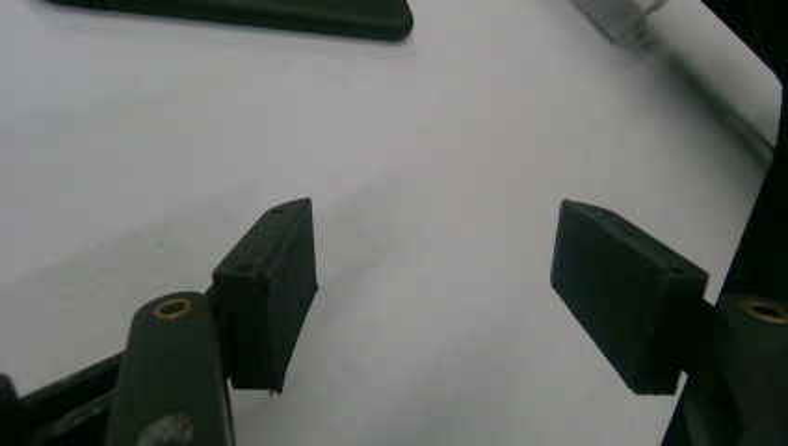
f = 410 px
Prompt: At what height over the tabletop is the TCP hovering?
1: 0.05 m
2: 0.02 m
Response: 1

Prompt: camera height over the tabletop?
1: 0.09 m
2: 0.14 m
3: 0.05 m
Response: 2

